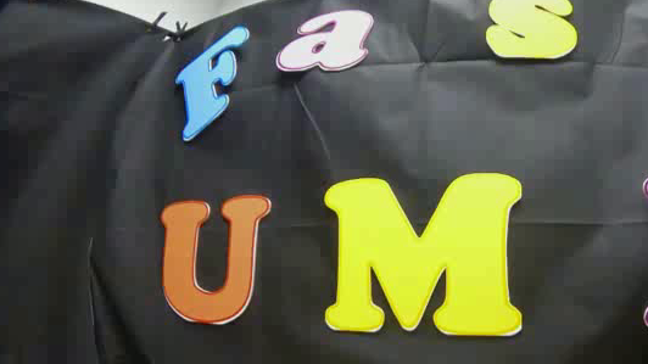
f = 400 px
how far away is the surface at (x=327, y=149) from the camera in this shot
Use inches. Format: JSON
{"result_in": 29.6}
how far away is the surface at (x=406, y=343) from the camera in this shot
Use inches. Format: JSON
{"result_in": 22.1}
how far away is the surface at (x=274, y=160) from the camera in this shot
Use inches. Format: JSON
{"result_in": 31.7}
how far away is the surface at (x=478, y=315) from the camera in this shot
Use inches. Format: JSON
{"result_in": 20.8}
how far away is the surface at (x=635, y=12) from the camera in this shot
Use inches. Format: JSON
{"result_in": 24.0}
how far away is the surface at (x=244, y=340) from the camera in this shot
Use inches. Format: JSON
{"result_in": 27.9}
